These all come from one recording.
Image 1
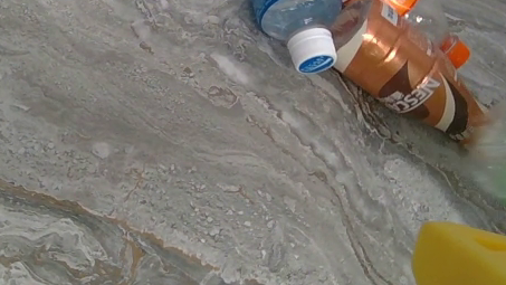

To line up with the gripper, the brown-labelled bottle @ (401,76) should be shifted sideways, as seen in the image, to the left.
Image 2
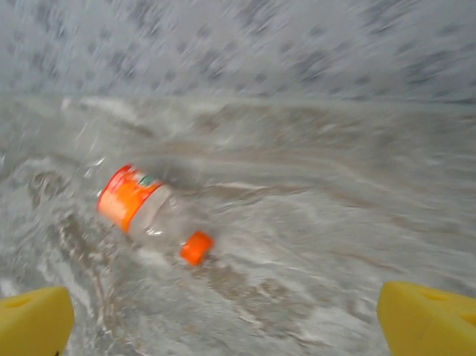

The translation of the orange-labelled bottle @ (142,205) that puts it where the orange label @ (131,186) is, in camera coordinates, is 0.012 meters to the left, 0.017 meters up and 0.006 meters forward.
